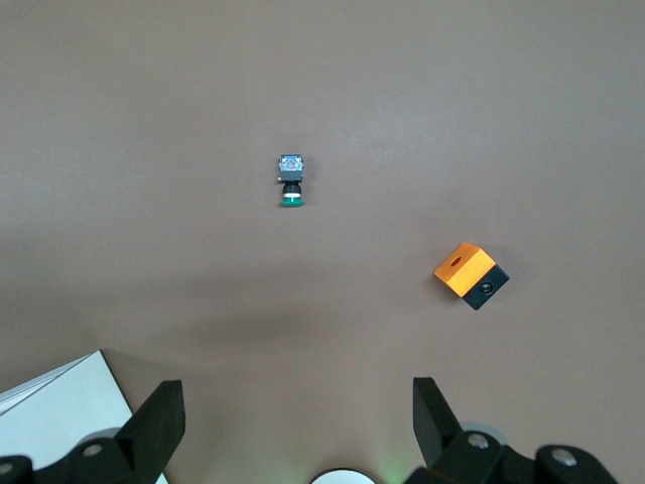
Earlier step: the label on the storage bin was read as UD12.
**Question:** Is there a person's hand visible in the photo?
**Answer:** No, none visible

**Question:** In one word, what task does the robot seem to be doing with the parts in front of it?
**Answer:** Sorting

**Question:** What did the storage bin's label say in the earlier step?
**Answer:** UD12

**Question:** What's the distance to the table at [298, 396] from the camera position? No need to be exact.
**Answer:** 682 mm

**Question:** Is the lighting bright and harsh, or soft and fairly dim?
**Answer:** Soft and fairly dim

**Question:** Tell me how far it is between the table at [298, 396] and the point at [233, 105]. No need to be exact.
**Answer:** 502 mm

